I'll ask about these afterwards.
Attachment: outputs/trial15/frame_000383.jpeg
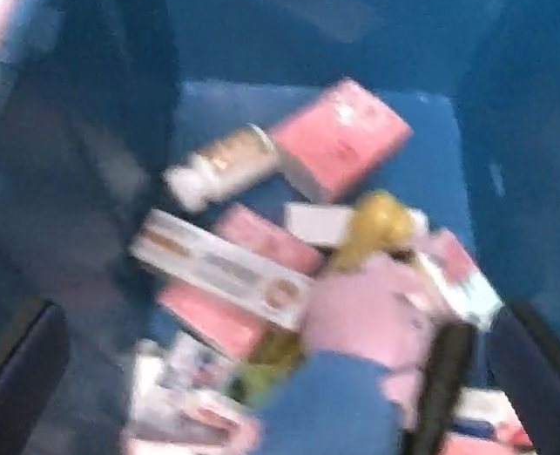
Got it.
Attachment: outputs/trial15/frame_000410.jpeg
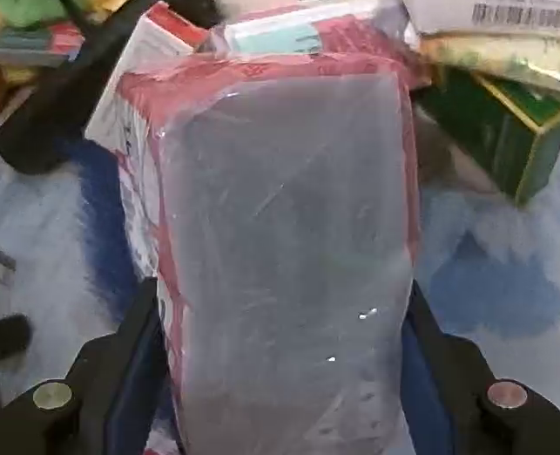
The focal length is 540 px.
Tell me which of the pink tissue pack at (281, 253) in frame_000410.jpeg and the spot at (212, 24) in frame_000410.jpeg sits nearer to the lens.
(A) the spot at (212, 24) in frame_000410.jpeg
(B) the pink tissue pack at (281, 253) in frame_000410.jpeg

B

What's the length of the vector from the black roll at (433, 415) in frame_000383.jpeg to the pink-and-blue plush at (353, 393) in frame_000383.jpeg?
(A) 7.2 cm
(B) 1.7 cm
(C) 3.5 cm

A

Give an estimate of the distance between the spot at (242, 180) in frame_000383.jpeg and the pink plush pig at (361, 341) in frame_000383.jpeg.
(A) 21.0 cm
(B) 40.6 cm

A

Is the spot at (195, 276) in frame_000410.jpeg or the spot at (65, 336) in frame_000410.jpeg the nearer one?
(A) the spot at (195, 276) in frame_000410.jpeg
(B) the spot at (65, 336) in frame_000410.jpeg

A

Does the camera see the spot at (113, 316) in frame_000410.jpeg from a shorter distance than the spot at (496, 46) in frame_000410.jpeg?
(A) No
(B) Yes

A

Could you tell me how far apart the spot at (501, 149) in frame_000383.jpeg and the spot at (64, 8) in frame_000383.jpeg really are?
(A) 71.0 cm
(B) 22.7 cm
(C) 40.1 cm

C

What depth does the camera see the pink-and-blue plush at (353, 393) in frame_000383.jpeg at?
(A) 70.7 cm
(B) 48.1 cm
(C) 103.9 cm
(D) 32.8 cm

D

